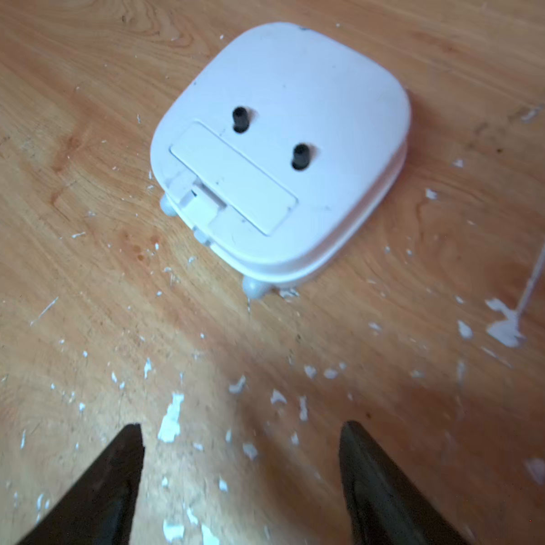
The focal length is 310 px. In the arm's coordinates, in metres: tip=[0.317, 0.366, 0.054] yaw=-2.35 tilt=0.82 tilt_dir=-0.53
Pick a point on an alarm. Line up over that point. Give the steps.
Alarm: at (280, 151)
Going straight down, the gripper lands at: (265, 424)
Offset right in the image ≈ 0.015 m
Offset up in the image ≈ 0.095 m
Image right, in the arm's axes = (cos(yaw), sin(yaw)) = (cos(-2.35), sin(-2.35)) = (-0.703, -0.711)
Image up, in the arm's axes = (-sin(yaw), cos(yaw)) = (0.711, -0.703)
Move = offset right × image right + offset up × image up = 0.015 × (-0.703, -0.711) + 0.095 × (0.711, -0.703) = (0.057, -0.077) m
Target = tip + move = (0.317, 0.366) + (0.057, -0.077) = (0.374, 0.289) m
Length of the move = √(0.057² + (-0.077)²) = 0.096 m
Already lined up (within 0.02 m)? 0.096 ≥ 0.02, so no
